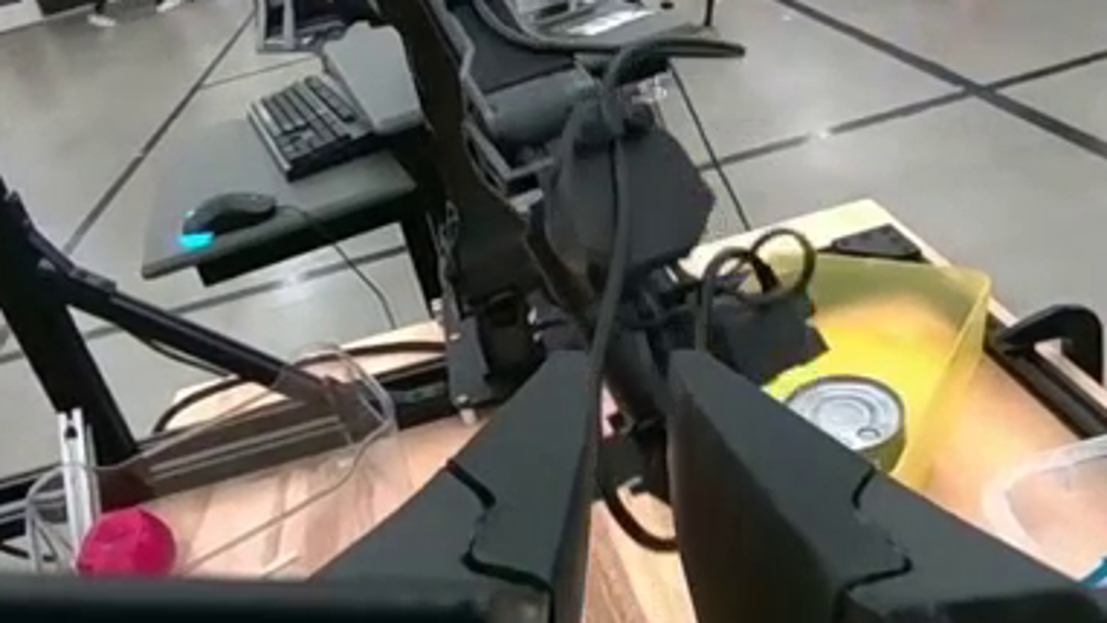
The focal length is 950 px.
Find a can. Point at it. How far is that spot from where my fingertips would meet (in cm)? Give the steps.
Where the fingertips would meet: at (634, 391), depth: about 10.9 cm
Can: at (850, 407), depth: about 67.0 cm
Ahead = object depth - fingertip depth = 67.0 - 10.9 = 56.1 cm
Right of the fingertips: about 20.9 cm
Down from the fingertips: about 10.7 cm
Straight-line distance = sqrt(ahead^2 + right^2 + down^2) = sqrt(56.1^2 + 20.9^2 + 10.7^2) = 60.8 cm
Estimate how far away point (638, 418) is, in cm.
44.3
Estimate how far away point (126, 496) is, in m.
0.82
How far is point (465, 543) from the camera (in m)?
0.06
